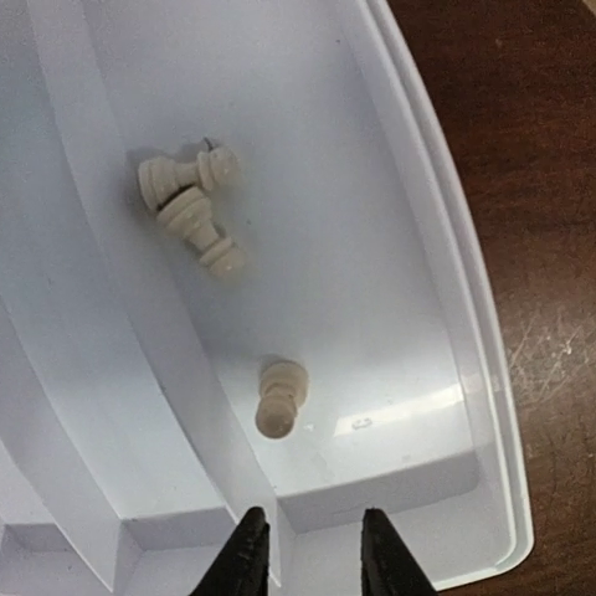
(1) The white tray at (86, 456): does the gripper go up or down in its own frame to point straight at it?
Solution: down
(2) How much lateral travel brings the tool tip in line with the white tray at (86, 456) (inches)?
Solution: 3.9 inches to the left
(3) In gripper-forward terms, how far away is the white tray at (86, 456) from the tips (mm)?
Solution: 51 millimetres
